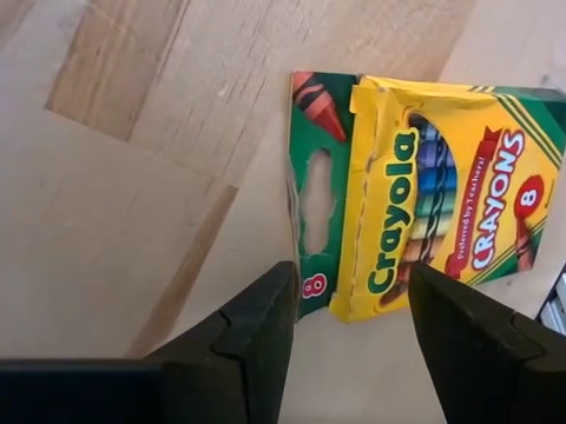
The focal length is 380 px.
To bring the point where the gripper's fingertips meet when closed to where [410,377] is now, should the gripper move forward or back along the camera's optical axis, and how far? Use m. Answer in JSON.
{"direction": "forward", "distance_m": 0.049}

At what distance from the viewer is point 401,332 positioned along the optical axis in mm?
145

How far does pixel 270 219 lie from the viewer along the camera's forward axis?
103 mm

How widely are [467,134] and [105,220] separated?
100 millimetres

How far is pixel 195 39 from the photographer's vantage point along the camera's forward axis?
0.08m

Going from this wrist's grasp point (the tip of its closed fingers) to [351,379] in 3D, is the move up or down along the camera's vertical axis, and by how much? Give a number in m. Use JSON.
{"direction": "down", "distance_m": 0.043}

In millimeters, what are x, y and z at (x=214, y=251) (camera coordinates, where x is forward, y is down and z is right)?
(99, 10, -17)

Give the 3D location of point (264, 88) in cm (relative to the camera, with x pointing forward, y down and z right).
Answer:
(9.1, -2.9, -0.4)

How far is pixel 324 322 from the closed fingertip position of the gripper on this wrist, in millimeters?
24

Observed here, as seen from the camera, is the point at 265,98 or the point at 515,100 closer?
the point at 265,98

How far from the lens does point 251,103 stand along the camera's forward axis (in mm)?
91

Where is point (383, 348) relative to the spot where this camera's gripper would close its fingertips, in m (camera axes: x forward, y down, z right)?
(0.035, 0.032, 0.019)

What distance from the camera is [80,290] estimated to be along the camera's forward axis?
0.287ft

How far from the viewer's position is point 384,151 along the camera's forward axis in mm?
98

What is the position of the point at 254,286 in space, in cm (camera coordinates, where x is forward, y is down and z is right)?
(8.7, 1.7, -0.6)

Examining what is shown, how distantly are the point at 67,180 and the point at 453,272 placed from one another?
11.8 centimetres

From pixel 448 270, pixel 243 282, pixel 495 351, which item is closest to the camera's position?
pixel 495 351

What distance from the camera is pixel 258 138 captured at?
0.09 metres

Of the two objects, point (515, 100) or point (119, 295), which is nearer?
point (119, 295)

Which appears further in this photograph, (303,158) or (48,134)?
(303,158)

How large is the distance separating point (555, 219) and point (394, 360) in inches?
4.19

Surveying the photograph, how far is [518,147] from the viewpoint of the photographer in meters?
0.12

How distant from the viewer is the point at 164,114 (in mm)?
83

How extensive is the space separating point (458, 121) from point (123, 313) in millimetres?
103

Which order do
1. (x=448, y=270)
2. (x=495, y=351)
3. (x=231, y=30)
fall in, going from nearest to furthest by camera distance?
(x=495, y=351), (x=231, y=30), (x=448, y=270)

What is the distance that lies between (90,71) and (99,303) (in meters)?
0.05
